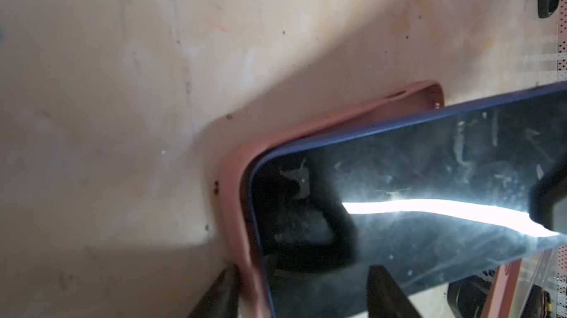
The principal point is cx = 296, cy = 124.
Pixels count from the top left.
1. Please report the offset of the phone from the fingertips as a signed x, y, z triple in millimeters along the camera axes x right, y down, z forward.
(40, -26, 12)
